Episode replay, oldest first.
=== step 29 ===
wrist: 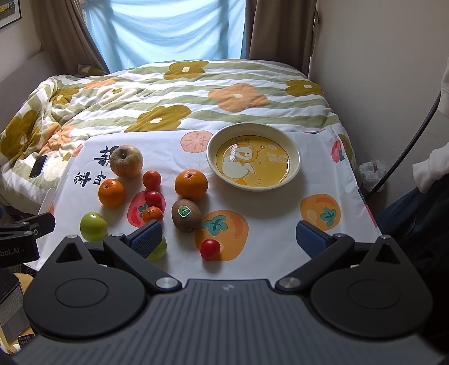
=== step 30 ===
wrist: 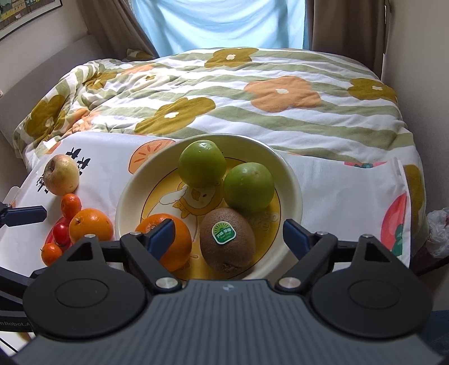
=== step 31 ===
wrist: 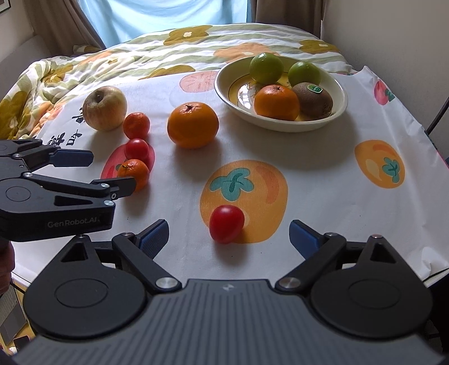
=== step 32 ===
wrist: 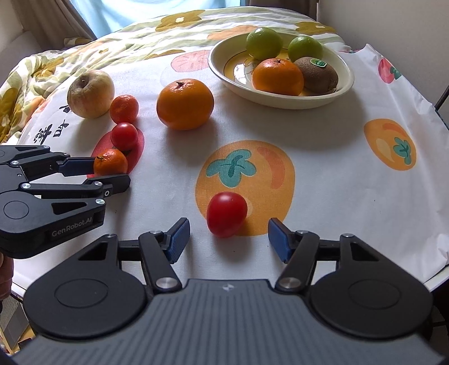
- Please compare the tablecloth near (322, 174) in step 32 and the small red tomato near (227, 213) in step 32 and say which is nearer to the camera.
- the small red tomato
